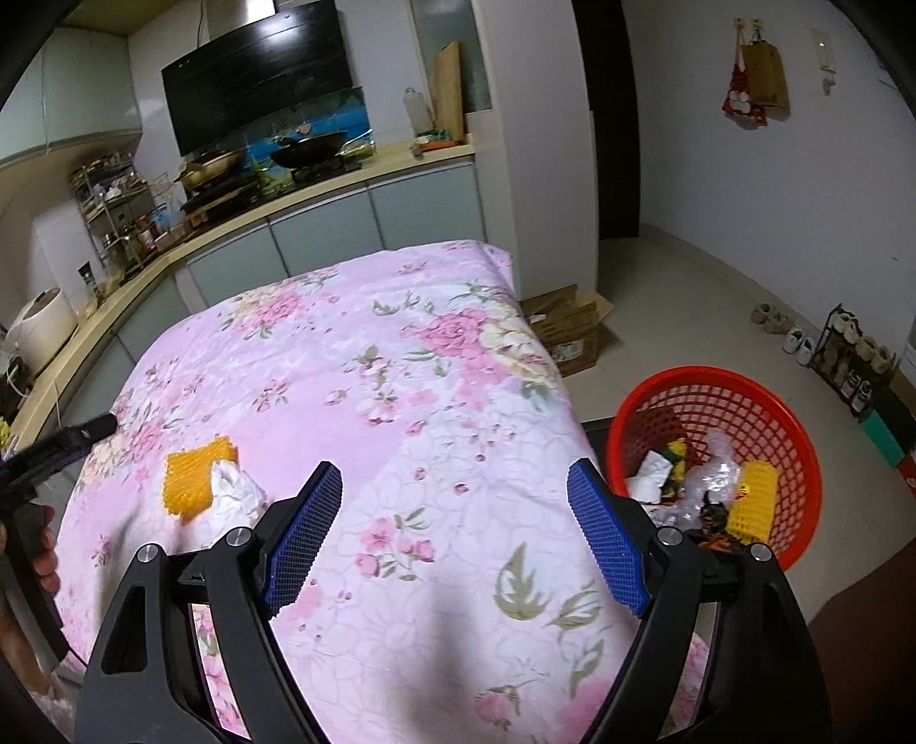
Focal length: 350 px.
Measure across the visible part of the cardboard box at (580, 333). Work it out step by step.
Real size ~ 29.8 cm
Endpoints: (558, 289), (595, 363)
Size in the image = sqrt((595 - 558)**2 + (363 - 289)**2) = 83 px
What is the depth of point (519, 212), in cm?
98.4
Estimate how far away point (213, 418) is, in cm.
32.1
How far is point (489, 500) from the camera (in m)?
0.209
